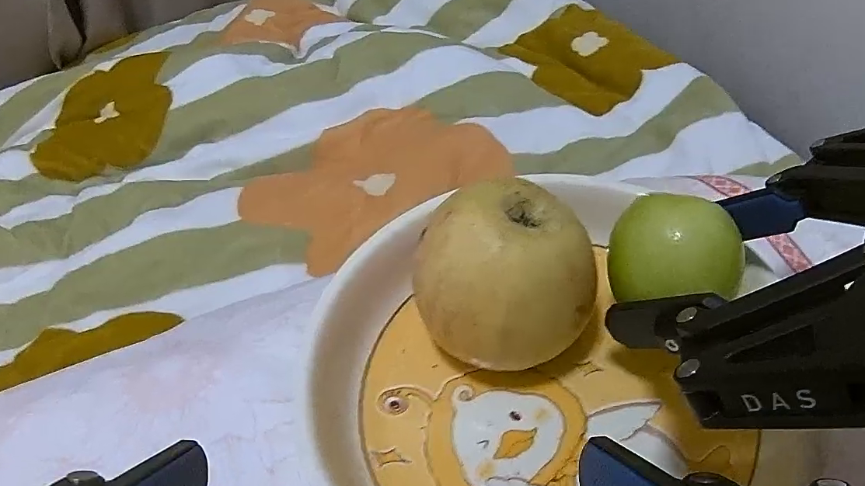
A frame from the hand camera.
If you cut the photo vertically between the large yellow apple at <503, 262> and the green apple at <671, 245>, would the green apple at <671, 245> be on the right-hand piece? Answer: yes
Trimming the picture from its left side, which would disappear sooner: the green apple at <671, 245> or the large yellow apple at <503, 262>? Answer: the large yellow apple
